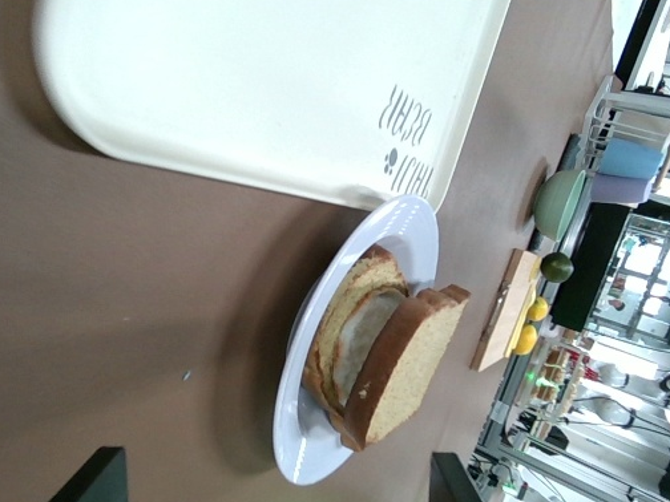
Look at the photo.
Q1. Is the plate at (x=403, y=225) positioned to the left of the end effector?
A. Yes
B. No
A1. B.

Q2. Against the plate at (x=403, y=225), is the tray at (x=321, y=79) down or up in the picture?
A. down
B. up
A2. B.

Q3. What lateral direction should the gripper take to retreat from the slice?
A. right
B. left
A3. B.

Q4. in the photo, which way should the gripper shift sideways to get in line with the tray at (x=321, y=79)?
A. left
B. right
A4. B.

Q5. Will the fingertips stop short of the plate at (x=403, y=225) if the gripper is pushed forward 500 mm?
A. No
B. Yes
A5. A.

